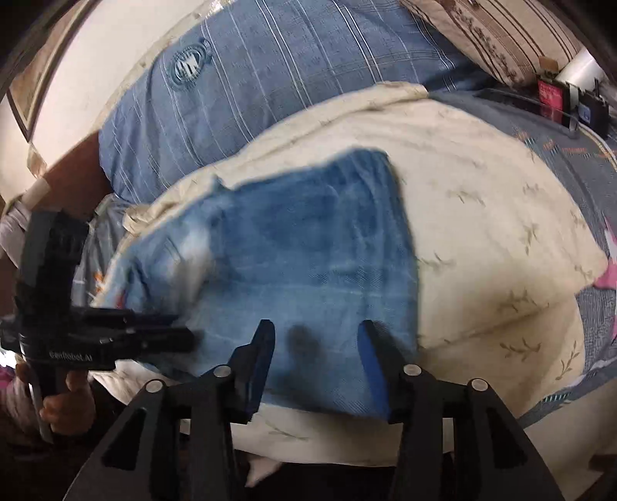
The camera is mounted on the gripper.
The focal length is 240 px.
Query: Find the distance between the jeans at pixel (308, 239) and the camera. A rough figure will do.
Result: 17 cm
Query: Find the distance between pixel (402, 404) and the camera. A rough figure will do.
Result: 6 cm
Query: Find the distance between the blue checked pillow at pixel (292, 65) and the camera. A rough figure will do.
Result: 36 cm
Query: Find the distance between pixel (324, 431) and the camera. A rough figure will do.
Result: 11 cm
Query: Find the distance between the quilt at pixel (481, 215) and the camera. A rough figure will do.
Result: 12 cm
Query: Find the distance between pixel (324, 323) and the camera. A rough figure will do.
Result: 14 cm
